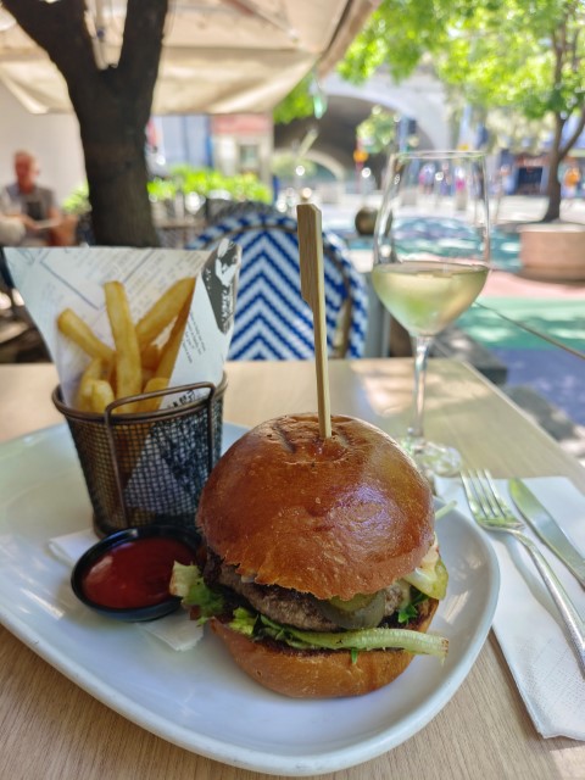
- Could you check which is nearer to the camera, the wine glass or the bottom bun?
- The bottom bun.
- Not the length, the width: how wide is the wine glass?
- 8.0 cm.
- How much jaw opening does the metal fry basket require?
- 9.1 cm.
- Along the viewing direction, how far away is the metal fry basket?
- 41.4 cm.
